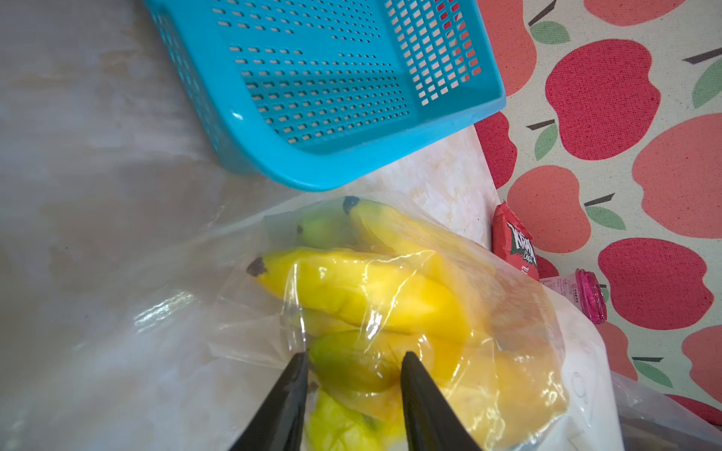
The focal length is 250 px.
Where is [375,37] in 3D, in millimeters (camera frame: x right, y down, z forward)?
(25, -223, 326)

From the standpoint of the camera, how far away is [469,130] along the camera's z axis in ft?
1.64

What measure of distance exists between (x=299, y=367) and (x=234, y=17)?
23.7 cm

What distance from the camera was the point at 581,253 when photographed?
0.54 m

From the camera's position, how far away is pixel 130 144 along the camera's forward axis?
0.14 m

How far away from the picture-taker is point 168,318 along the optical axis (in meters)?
0.14

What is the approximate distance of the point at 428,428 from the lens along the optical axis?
6.5 centimetres

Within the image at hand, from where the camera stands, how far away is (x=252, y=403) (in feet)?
0.52

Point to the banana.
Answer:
[371, 288]

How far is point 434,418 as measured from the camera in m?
0.06

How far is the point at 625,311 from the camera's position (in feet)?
1.72

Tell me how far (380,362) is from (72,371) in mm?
138

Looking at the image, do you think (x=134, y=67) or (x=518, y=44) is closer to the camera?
(x=134, y=67)

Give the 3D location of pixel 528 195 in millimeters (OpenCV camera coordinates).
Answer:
(385, -53, 563)

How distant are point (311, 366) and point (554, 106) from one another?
615 mm

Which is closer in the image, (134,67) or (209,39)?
(209,39)

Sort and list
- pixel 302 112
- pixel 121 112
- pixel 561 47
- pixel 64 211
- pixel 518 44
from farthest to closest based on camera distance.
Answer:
pixel 518 44, pixel 561 47, pixel 302 112, pixel 121 112, pixel 64 211

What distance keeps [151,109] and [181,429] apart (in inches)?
6.73
